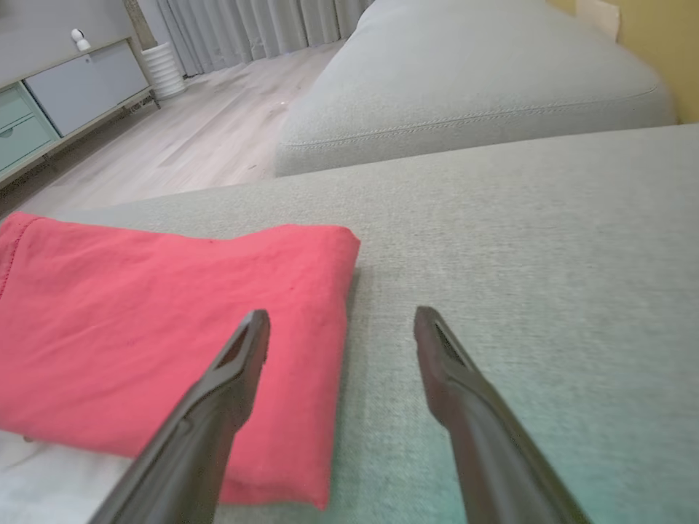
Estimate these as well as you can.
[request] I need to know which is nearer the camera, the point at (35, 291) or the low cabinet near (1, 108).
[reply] point at (35, 291)
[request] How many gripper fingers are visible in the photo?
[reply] There are two gripper fingers visible.
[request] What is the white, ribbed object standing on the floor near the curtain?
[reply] It is a plant pot.
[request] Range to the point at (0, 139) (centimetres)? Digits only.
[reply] 167.5
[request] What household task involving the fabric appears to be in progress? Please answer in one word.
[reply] Folding
